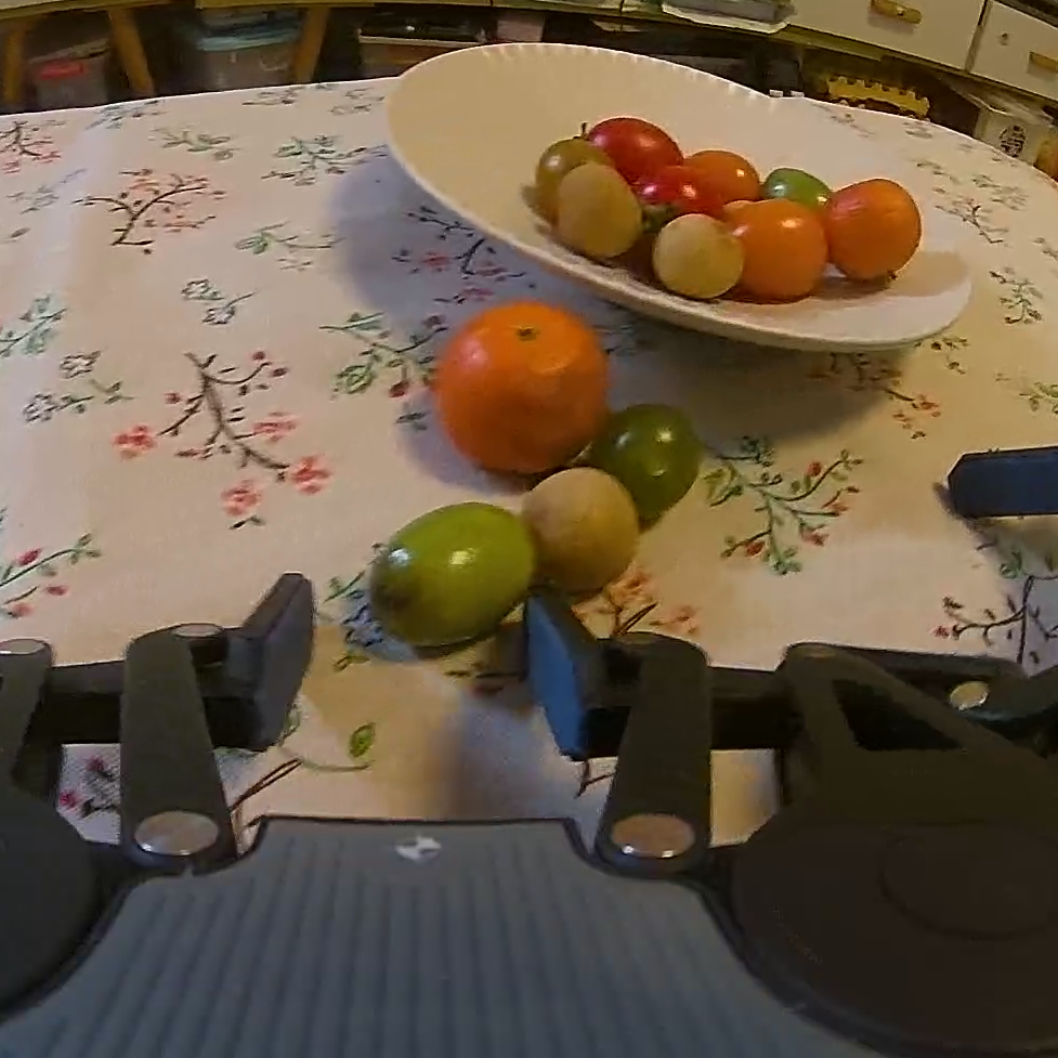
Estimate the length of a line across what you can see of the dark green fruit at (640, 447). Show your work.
Physical size ≈ 2.6 cm
Edge pixels: (611, 416), (685, 494)
Size in pixels = √((685 − 611)² + (494 − 416)²) = 108 px
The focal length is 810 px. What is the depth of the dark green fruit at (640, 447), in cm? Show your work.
Depth = focal length × physical size ÷ size in pixels = 810 × 2.6 ÷ 108 = 19.5 cm
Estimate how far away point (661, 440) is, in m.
0.183
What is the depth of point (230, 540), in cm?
17.9
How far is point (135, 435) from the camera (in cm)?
19.8
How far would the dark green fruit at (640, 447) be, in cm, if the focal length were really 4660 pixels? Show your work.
Depth = focal length × physical size ÷ size in pixels = 4660 × 2.6 ÷ 108 = 112.2 cm
